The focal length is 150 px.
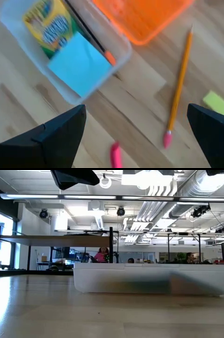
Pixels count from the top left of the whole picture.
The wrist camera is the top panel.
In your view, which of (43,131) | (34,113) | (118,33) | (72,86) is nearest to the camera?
(43,131)

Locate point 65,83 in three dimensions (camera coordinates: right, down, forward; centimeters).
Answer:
(-7.9, -0.1, 26.9)

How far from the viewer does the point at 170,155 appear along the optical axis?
23.8cm

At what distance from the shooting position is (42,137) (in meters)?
0.063

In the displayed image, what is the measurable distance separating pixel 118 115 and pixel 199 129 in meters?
0.172

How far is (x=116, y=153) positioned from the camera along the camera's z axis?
25.4cm

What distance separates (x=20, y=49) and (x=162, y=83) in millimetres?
256

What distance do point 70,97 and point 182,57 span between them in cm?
19.9

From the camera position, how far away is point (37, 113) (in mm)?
280

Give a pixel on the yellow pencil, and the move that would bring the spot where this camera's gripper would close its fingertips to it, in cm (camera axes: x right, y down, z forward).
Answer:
(179, 84), offset (8.8, -1.9, 12.5)

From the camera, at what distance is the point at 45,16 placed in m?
0.254

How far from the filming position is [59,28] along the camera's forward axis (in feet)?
0.814

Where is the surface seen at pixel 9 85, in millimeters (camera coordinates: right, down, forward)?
(-186, 2, 289)

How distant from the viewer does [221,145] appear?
0.231 feet

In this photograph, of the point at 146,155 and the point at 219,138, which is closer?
the point at 219,138

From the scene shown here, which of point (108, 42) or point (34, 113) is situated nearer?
point (108, 42)

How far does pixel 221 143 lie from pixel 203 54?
19.7 cm

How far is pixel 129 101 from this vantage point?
249 millimetres

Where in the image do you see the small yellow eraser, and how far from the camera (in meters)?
(219, 104), 0.223 meters
